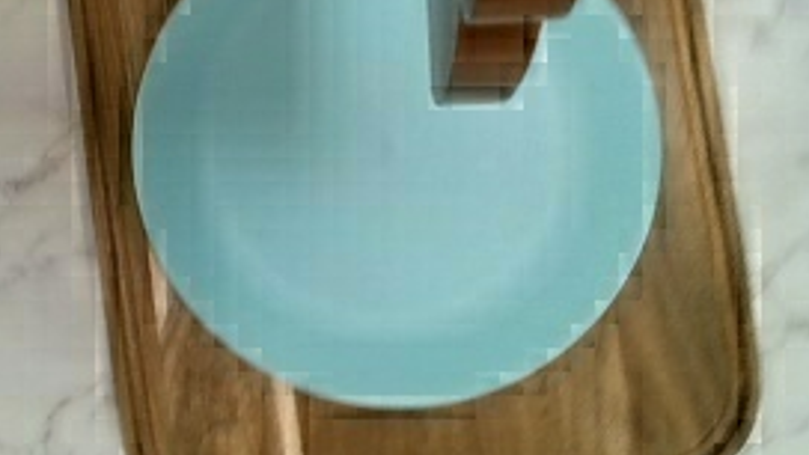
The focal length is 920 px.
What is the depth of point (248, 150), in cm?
46.0
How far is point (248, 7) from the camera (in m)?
0.46
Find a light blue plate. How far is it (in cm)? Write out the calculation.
Position in the image: (397, 239)
Endpoints: (150, 67), (634, 259)
Apparent size = sqrt((634 - 150)^2 + (259 - 67)^2) = 521 px
True size ≈ 24.9 cm
Depth = focal length * true size / apparent size = 920 * 24.9 / 521 = 44.0 cm
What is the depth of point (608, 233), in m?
0.44
